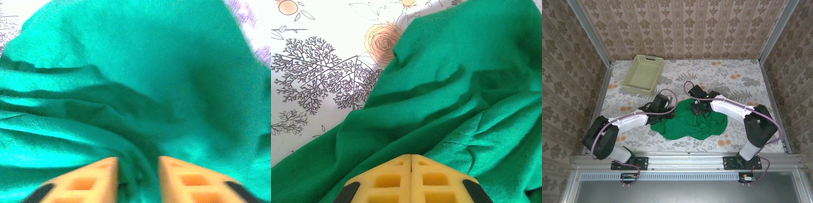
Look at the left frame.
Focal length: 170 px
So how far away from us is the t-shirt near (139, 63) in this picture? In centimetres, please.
12.7
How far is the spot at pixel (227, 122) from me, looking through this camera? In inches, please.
4.7
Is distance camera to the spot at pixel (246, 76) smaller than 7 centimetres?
Nope.
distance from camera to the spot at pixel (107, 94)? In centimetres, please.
13.6
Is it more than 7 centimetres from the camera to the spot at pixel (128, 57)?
Yep.
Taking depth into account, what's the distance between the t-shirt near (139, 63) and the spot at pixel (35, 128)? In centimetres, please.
8.5
